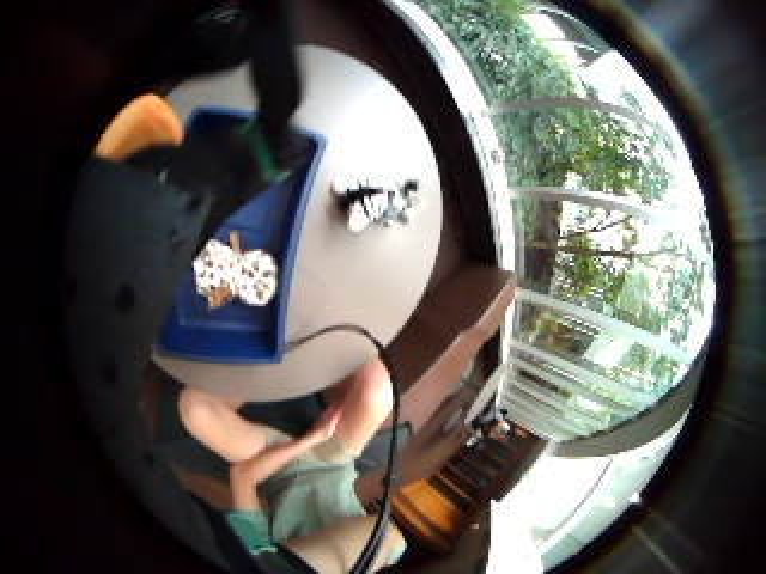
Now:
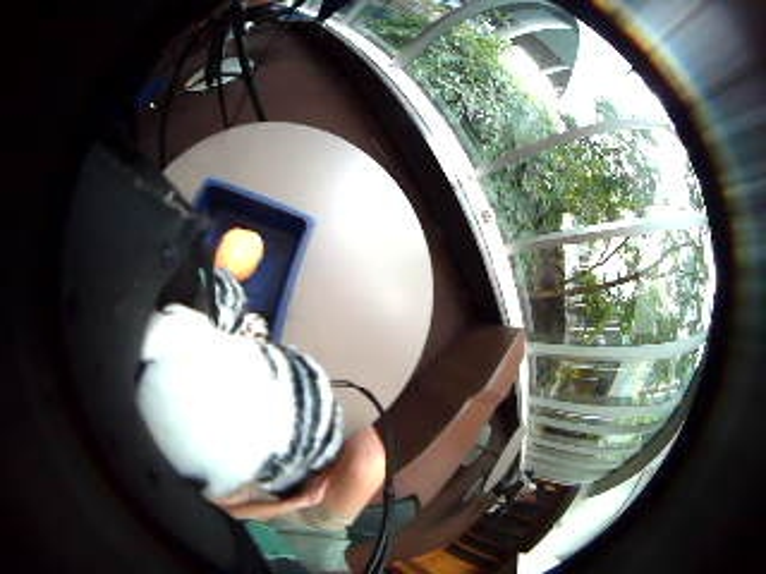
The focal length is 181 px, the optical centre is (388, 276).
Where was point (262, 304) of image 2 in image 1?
[266, 239]
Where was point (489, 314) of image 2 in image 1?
[485, 252]
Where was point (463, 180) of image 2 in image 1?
[475, 115]
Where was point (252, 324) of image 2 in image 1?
[258, 261]
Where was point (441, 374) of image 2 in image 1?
[435, 307]
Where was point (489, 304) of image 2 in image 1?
[486, 244]
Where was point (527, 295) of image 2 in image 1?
[523, 242]
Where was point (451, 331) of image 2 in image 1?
[446, 267]
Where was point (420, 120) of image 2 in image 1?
[431, 48]
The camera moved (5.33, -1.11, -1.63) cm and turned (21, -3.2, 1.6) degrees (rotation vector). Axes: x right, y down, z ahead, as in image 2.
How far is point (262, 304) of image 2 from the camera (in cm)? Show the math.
Match in image 1: (266, 239)
Lens distortion: too large to triangulate
Depth by eye ≈ 32.5 cm
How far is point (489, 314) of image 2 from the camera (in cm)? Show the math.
Match in image 1: (485, 252)
Lens distortion: too large to triangulate
Depth by eye ≈ 134.8 cm
